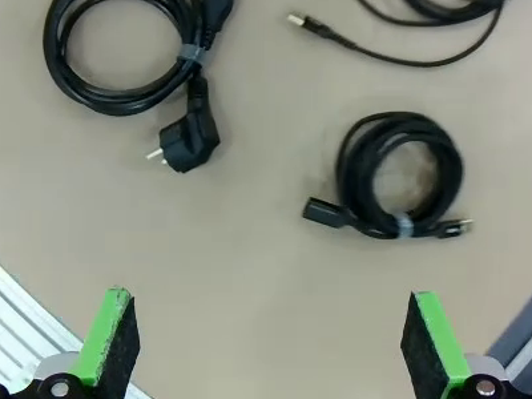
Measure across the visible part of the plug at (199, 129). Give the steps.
Real span ≈ 3.2 cm
Edge pixels: (181, 119), (220, 142)
Span in the image = √((220 - 181)² + (142 - 119)²) = 45 px
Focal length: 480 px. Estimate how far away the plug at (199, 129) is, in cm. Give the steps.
Distance from the camera = focal length × real span / span in the image = 480 × 3.2 / 45 = 34.1 cm
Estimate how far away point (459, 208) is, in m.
0.390
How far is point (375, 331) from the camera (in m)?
0.390
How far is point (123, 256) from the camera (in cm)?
36.7
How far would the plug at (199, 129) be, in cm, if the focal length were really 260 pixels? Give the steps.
Distance from the camera = focal length × real span / span in the image = 260 × 3.2 / 45 = 18.5 cm
